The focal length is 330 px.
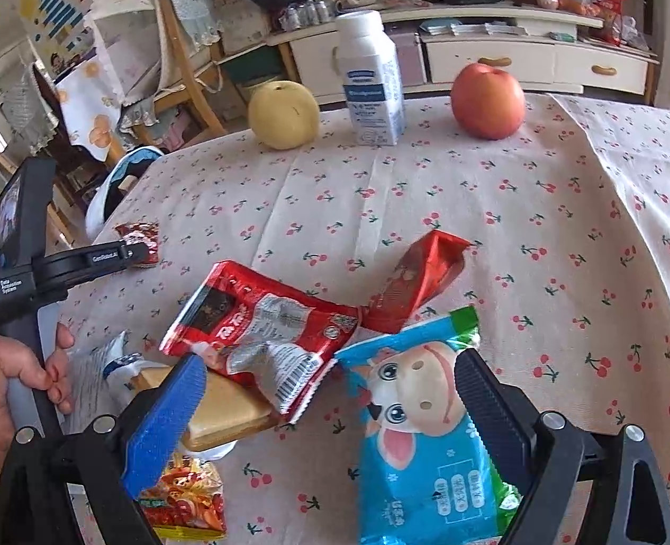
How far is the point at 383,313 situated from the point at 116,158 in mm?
1495

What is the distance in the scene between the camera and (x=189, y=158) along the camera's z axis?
43.1 centimetres

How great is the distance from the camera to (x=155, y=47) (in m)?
1.00

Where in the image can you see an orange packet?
(183, 498)

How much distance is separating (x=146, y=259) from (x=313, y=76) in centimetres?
126.1

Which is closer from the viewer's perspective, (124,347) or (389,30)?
(124,347)

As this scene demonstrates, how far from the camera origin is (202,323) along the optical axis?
0.19m

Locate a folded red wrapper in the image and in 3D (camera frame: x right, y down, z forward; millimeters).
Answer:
(421,275), at (43, 2, 157)

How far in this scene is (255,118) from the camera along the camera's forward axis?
12.87 inches

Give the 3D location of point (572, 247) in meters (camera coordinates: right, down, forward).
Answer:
(0.163, -0.016, 0.180)

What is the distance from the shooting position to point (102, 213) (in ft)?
1.50

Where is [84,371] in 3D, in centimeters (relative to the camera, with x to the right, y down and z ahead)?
(-20.2, 8.2, 19.8)

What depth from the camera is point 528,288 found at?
17.5 centimetres

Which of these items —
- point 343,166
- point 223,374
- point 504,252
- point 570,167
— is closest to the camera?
point 223,374

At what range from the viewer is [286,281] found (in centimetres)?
23.0

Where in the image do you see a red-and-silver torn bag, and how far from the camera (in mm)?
(268, 323), 191 mm

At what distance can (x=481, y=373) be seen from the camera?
0.09 meters

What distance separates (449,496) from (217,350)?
0.14 meters

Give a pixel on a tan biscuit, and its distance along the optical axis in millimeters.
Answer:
[220,413], 141 millimeters

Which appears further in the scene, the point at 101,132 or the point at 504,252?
the point at 101,132

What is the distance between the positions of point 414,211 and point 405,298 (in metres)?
0.10

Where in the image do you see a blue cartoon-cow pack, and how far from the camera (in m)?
(426,445), 0.122 m
